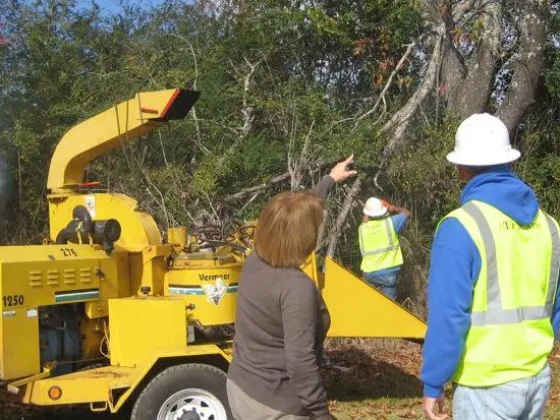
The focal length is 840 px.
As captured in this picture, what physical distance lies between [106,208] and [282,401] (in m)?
3.83

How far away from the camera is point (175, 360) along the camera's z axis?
626cm

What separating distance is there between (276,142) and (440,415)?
937cm

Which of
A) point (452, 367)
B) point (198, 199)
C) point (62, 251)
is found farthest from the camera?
point (198, 199)

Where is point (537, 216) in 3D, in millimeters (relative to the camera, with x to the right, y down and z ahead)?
(1018, 24, 3332)

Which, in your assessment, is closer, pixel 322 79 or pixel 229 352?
pixel 229 352

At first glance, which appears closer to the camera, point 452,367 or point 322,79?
point 452,367

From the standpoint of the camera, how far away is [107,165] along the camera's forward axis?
11.9 meters

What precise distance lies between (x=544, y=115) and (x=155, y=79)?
258 inches

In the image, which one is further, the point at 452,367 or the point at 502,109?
the point at 502,109

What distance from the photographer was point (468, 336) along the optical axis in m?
3.20

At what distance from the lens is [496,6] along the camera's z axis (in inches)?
506

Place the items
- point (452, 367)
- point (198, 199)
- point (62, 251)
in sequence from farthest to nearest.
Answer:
point (198, 199) > point (62, 251) > point (452, 367)

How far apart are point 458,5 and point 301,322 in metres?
11.3

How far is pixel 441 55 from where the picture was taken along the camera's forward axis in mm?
13005

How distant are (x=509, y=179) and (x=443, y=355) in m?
0.75

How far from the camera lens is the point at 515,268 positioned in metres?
3.21

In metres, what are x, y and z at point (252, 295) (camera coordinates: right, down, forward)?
(-0.11, 0.35, 3.48)

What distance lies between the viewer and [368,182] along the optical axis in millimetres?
12124

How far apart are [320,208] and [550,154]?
1092 cm

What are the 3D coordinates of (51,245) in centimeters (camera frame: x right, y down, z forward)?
(-175, 27, 649)

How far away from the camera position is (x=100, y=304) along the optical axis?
6.57m

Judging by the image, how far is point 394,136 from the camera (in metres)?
12.3
